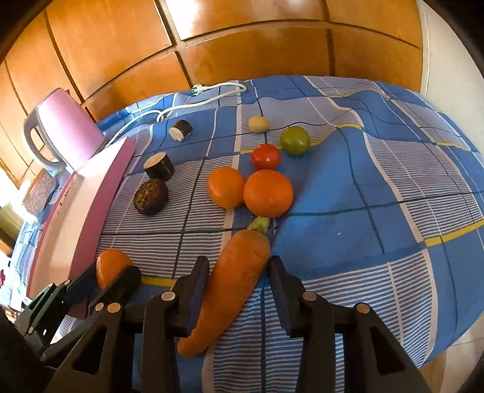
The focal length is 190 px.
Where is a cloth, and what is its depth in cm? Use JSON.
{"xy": [382, 225], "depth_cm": 11.7}
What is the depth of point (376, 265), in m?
0.101
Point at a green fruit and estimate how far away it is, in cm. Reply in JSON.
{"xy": [295, 138], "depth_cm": 17.7}
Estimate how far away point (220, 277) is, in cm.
10.7
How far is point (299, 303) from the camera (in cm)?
7.4
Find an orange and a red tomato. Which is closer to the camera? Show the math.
Orange: pixel (268, 191), depth ≈ 13.3 cm
Red tomato: pixel (266, 156), depth ≈ 17.4 cm
Comparison: 13.3 < 17.4
Closer to the camera: orange
